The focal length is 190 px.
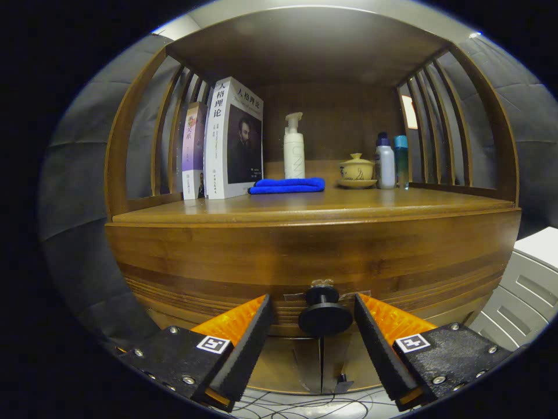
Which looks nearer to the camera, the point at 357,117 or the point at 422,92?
the point at 422,92

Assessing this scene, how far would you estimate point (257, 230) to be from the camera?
13.5cm

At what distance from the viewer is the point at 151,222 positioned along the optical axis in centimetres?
15.5

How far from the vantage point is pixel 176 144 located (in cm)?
32.2

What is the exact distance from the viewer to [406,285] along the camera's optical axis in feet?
0.405

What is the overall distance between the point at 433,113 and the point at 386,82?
0.226 m

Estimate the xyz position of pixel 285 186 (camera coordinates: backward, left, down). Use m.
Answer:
(-0.347, -0.011, -0.048)

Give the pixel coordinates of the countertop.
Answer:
(342, 203)

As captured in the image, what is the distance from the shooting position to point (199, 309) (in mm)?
156

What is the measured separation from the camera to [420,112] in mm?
309

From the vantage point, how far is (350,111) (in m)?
0.450

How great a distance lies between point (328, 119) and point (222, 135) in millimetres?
325

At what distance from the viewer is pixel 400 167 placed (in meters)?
0.365

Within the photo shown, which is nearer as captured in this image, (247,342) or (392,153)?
(247,342)

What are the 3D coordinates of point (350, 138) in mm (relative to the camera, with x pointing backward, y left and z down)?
(-469, -191, -229)

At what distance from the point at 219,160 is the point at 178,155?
11.8 centimetres

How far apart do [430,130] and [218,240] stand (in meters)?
0.461

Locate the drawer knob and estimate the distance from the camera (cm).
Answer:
[325,314], 10.0 cm

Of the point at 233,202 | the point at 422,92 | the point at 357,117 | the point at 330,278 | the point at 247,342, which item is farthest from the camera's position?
the point at 357,117
